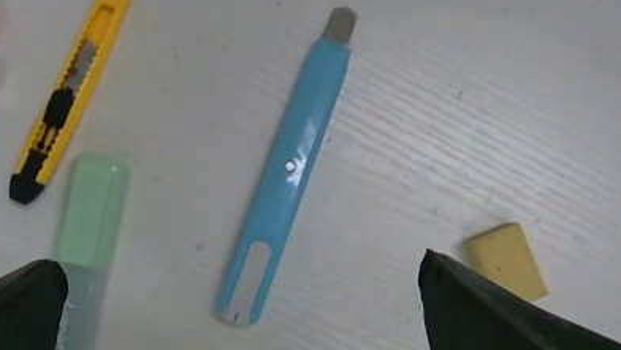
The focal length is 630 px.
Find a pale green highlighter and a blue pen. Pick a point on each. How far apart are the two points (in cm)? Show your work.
Pale green highlighter: pixel (99, 181), depth ≈ 25.1 cm
Blue pen: pixel (247, 281), depth ≈ 25.2 cm
Difference across the image ≈ 7.2 cm
Depth difference = 25.2 − 25.1 = 0.1 cm
Total distance = √(difference across the image² + depth difference²) = √(7.2² + 0.1²) = 7.2 cm
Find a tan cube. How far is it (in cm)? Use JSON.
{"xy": [501, 255], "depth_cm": 25.6}
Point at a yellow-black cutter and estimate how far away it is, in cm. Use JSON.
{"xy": [49, 136], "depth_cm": 26.1}
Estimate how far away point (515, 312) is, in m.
0.103
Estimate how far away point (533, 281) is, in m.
0.254
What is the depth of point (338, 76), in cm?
26.4
